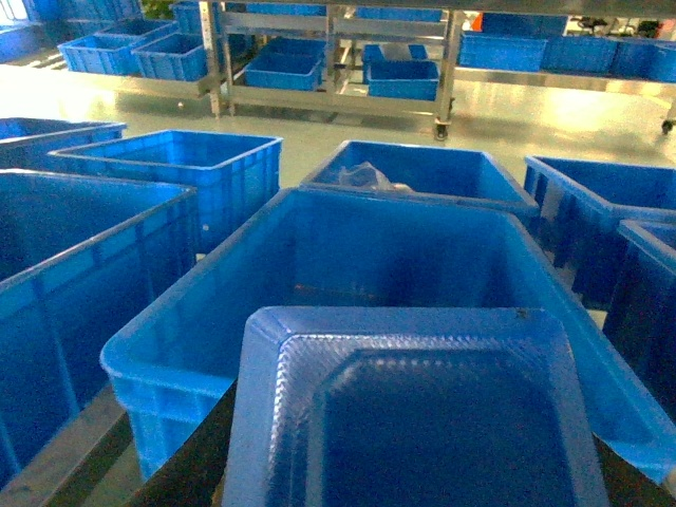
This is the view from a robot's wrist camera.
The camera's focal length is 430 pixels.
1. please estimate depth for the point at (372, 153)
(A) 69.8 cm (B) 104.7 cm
(B)
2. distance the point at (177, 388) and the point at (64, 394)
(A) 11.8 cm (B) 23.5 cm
(B)
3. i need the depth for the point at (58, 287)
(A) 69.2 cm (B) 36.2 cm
(B)
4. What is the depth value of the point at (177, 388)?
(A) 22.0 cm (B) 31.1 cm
(A)
